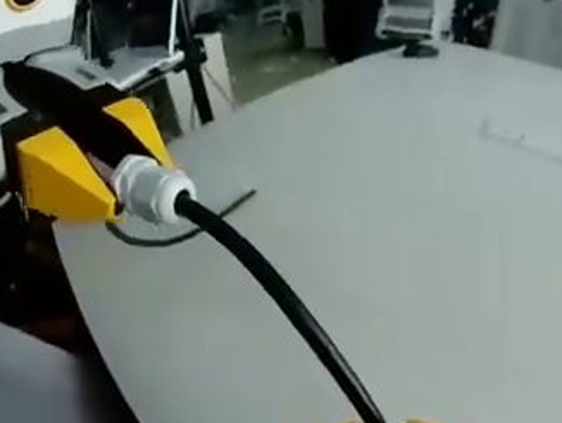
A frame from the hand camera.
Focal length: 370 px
1. What's the depth to the spot at [333, 332]?
Around 27.9 centimeters
2. If you measured from the camera, how much farther would the spot at [124, 271] be than the spot at [440, 285]?
Around 10.6 centimeters
3. What is the range offset of the spot at [364, 235] behind the spot at [206, 384]?
Around 9.9 centimeters
4. How far into the scene is the spot at [178, 140], counting from the camera?
Around 66.8 centimeters
5. How far is the spot at [426, 12] from where the picture was taken?
Around 221.5 centimeters
6. Could you tell me how far apart the spot at [124, 271] and the spot at [364, 235] really are?
Around 27.5 centimeters
7. How far from the spot at [440, 285] is the spot at [333, 332]?
Around 10.3 centimeters
